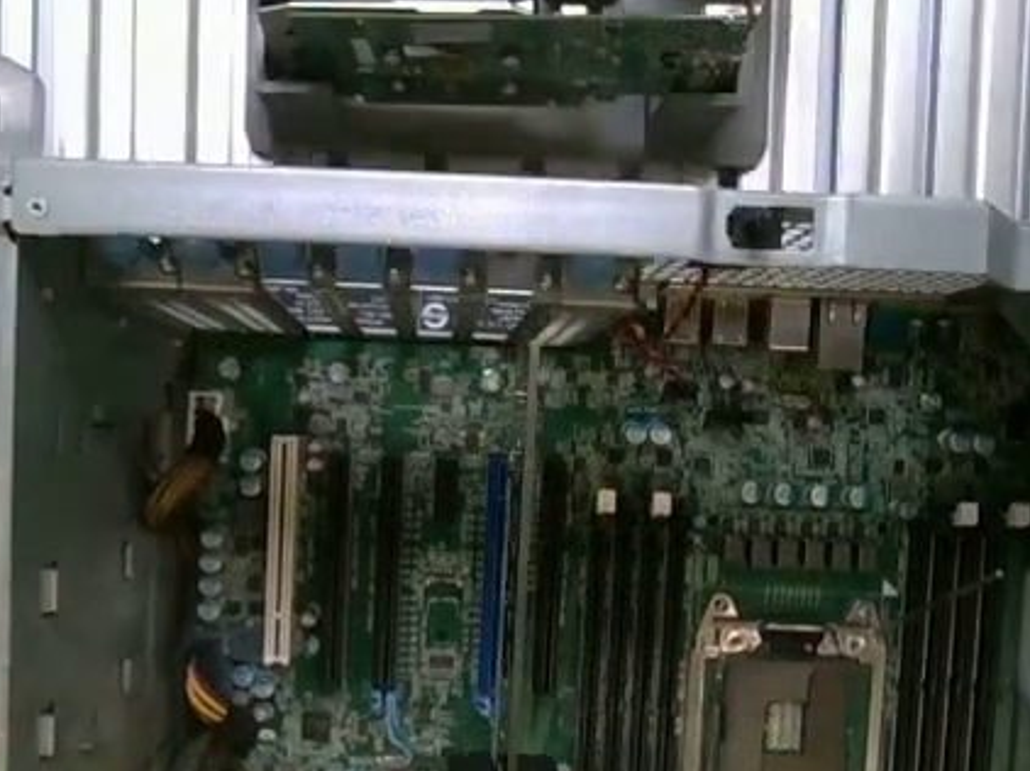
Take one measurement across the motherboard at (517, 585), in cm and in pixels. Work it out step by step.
True size ≈ 31.2 cm
Edge pixels: (196, 576), (1004, 599)
Size in pixels = √((1004 - 196)² + (599 - 576)²) = 808 px
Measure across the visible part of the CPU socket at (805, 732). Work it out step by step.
True size ≈ 7.8 cm
Edge pixels: (685, 727), (882, 736)
Size in pixels = √((882 - 685)² + (736 - 727)²) = 197 px
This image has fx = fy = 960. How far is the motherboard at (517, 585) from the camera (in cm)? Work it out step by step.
Depth = focal length × true size / size in pixels = 960 × 31.2 / 808 = 37.1 cm
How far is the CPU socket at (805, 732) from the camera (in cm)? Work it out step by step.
Depth = focal length × true size / size in pixels = 960 × 7.8 / 197 = 38.0 cm
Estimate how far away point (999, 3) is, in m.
0.383
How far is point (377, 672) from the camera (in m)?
0.367
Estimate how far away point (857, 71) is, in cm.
38.4
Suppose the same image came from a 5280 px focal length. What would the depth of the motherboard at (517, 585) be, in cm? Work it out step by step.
Depth = focal length × true size / size in pixels = 5280 × 31.2 / 808 = 203.9 cm
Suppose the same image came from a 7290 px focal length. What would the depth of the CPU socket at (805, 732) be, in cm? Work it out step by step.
Depth = focal length × true size / size in pixels = 7290 × 7.8 / 197 = 288.6 cm
